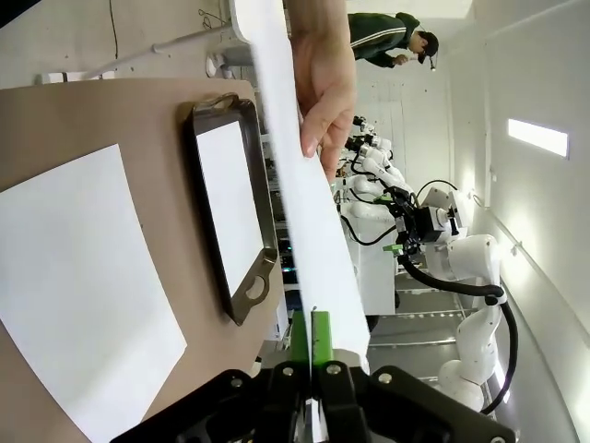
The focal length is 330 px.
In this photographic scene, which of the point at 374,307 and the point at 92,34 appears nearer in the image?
the point at 92,34

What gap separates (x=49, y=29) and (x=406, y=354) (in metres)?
4.477

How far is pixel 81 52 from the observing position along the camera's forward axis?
3.703ft

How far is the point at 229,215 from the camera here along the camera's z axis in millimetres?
613

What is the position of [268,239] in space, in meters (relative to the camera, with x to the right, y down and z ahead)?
(-0.062, 0.031, 0.794)

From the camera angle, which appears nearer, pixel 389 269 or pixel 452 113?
pixel 389 269

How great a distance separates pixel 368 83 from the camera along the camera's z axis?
4313 mm

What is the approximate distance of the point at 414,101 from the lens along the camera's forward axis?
4.294 metres

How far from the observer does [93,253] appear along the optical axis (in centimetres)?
29.3

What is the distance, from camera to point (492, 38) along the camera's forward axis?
274.0cm

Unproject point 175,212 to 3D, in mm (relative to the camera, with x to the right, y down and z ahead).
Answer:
(-167, -19, 448)

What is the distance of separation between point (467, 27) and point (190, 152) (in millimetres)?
4306

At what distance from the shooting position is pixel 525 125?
2503 mm

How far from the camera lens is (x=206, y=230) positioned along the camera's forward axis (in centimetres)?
51.7

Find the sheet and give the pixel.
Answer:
(304, 184)

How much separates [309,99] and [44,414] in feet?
1.220

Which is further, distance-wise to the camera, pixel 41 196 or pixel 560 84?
pixel 560 84

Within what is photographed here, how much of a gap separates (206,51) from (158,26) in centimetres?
66.3
